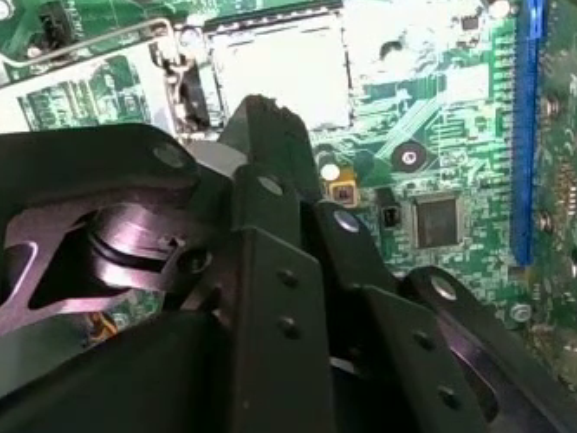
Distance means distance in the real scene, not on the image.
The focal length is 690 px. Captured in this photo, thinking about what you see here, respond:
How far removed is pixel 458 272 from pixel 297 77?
106 millimetres

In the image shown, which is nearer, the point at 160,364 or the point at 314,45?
the point at 160,364

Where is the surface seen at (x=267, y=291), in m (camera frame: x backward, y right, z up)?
(-0.089, -0.003, -0.010)

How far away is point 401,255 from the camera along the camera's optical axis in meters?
0.265

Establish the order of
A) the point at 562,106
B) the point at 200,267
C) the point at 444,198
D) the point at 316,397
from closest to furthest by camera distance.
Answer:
the point at 316,397 < the point at 200,267 < the point at 562,106 < the point at 444,198

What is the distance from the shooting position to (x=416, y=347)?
96mm

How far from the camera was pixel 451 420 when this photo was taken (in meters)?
0.084

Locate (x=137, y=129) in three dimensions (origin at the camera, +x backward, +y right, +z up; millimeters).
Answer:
(-115, -26, 15)

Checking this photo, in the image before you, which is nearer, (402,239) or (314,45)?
(314,45)

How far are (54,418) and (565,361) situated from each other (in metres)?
0.207

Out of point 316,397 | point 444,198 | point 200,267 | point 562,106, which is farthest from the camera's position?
point 444,198

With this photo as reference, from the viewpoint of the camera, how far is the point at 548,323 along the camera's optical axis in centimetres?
24.5

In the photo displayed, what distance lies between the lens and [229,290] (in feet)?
0.293

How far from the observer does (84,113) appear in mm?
223

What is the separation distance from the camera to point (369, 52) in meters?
0.217

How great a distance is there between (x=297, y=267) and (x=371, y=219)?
159 millimetres

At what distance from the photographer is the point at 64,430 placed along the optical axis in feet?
0.210

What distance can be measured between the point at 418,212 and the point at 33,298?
174 mm

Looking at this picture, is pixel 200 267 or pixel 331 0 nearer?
pixel 200 267

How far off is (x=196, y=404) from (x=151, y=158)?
0.047 m

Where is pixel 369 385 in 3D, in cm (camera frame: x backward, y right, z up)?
(-9.4, 1.1, -2.2)

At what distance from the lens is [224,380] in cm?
7.4

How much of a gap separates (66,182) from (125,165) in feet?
0.042
